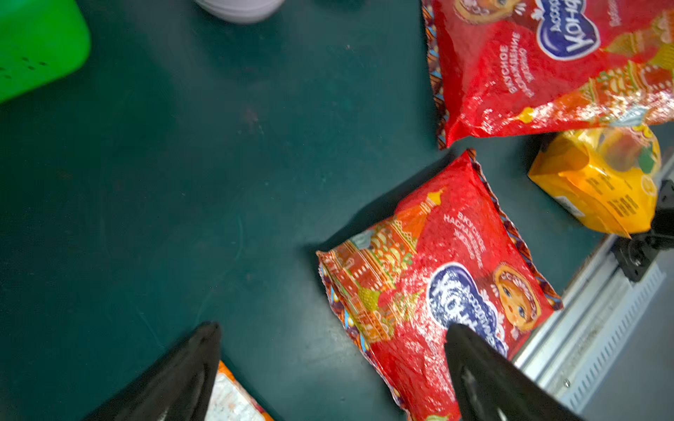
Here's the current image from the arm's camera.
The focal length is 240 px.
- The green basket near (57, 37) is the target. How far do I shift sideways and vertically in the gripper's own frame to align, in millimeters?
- You'd move 196 millimeters left and 112 millimeters up.
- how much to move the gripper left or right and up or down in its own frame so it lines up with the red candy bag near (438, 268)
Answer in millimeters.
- Move 103 millimeters right and 68 millimeters down.
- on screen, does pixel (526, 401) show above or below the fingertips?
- In the picture, pixel (526, 401) is below the fingertips.
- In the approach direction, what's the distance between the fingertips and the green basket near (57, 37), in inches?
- 5.4 inches ahead.
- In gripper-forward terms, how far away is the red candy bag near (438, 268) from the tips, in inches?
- Around 4.6 inches forward.
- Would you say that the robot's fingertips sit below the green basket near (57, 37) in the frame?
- Yes.
